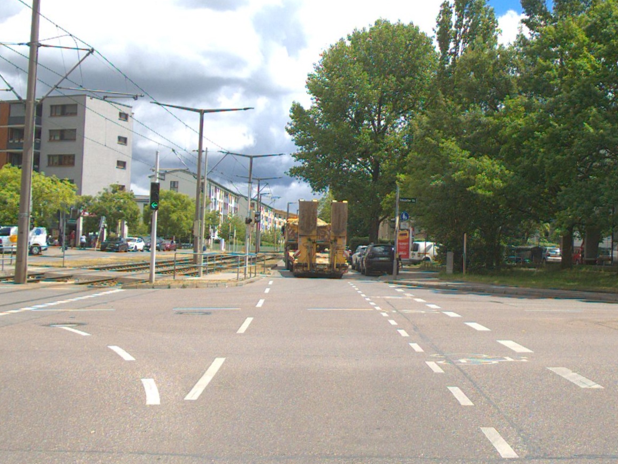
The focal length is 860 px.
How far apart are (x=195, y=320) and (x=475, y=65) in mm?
29846

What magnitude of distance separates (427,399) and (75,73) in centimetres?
2168

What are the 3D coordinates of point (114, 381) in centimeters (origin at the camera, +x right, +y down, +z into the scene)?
(-204, 150, 932)

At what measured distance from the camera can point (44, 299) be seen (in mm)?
21969

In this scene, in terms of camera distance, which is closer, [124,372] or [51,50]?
[124,372]

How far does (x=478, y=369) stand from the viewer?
10.4m

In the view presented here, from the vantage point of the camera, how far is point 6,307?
19.0 meters

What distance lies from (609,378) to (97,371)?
574 cm

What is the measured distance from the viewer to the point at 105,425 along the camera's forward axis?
6.99 meters

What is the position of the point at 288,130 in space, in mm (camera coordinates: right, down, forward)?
(-1856, -8889, 79942)

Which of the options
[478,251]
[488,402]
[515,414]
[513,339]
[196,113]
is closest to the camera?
[515,414]

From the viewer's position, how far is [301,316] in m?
17.6

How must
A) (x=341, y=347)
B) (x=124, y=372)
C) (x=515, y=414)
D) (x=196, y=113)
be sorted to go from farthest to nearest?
(x=196, y=113)
(x=341, y=347)
(x=124, y=372)
(x=515, y=414)

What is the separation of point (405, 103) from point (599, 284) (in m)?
45.7

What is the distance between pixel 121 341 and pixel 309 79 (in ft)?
223

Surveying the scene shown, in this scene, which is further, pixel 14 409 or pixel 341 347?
pixel 341 347

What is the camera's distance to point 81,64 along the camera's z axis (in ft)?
89.1

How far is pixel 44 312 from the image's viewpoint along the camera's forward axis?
17.8 m

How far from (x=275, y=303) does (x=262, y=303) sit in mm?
368

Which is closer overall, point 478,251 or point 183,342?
point 183,342

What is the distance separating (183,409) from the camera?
25.1 ft

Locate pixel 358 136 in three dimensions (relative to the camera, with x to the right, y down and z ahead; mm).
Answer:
(4393, -7981, 75984)

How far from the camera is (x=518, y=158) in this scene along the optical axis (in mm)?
38930
